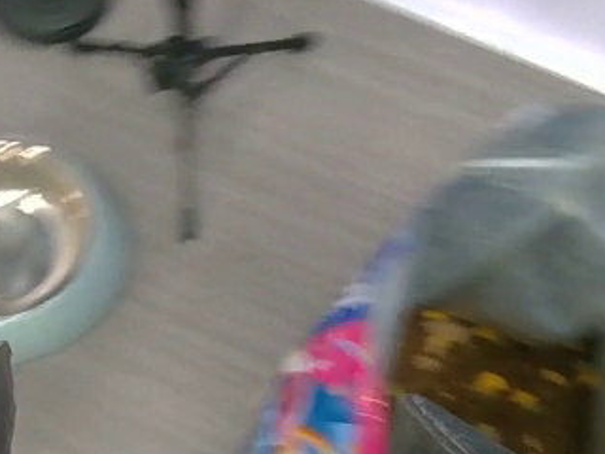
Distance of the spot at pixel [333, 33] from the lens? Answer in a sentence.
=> From the lens, the spot at pixel [333, 33] is about 682 mm away.
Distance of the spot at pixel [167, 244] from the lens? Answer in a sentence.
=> From the lens, the spot at pixel [167, 244] is about 591 mm away.
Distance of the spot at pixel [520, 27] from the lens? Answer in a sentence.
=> From the lens, the spot at pixel [520, 27] is about 688 mm away.
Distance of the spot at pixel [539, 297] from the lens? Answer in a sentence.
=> From the lens, the spot at pixel [539, 297] is about 354 mm away.
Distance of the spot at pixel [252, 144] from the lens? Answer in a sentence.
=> From the lens, the spot at pixel [252, 144] is about 632 mm away.
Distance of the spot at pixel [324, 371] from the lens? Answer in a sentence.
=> From the lens, the spot at pixel [324, 371] is about 333 mm away.
